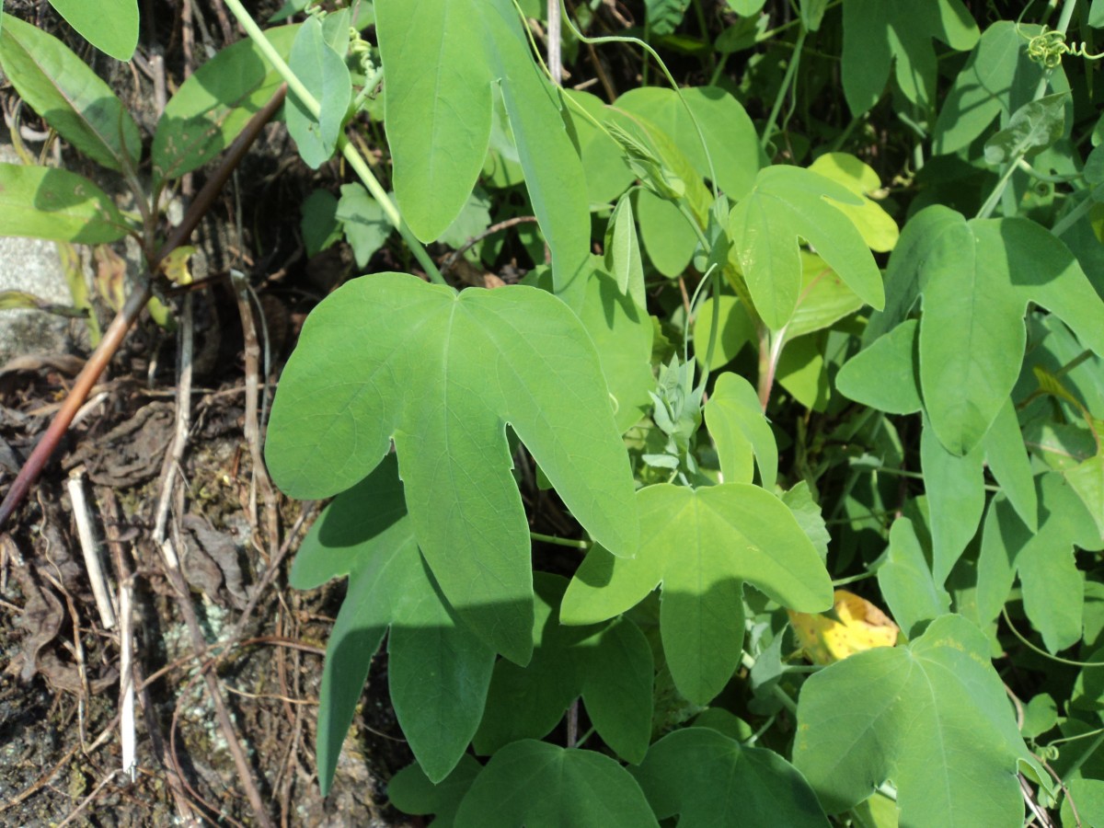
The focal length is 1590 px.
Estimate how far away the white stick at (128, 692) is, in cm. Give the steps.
Edge pixels: (127, 582), (127, 774)
Actual size ≈ 6.1 cm
Size in pixels = 774 - 582 = 192 px
Distance from the camera = focal length × actual size / size in pixels = 1590 × 6.1 / 192 = 50.5 cm
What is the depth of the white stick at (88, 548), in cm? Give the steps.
Edge pixels: (72, 471), (109, 630)
Actual size ≈ 5.3 cm
Size in pixels = √((109 - 72)² + (630 - 471)²) = 163 px
Distance from the camera = focal length × actual size / size in pixels = 1590 × 5.3 / 163 = 51.7 cm
